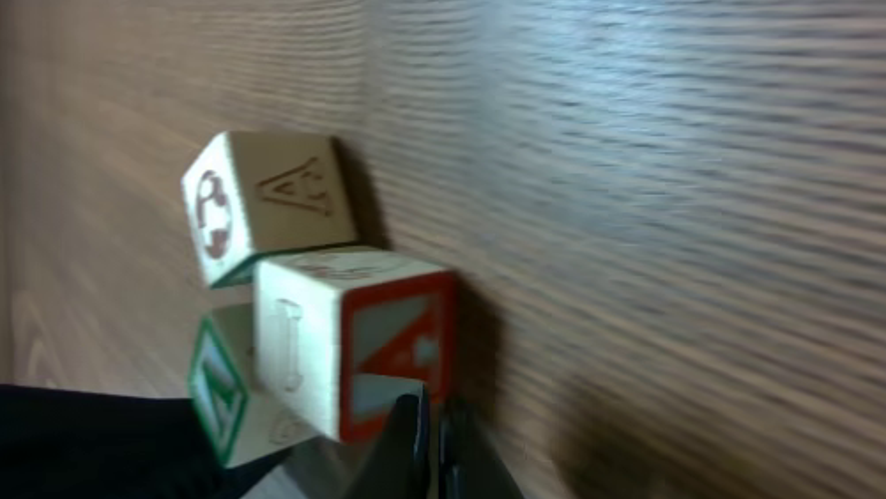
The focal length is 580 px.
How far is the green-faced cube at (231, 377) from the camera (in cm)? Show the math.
Actual size ≈ 3.6 cm
Edge pixels: (203, 320), (269, 451)
Apparent size = √((269 − 203)² + (451 − 320)²) = 147 px
Distance from the camera = focal length × actual size ÷ apparent size = 580 × 3.6 ÷ 147 = 14.2 cm
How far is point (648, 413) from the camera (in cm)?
9.1
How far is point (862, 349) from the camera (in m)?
0.070
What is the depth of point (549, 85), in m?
0.101
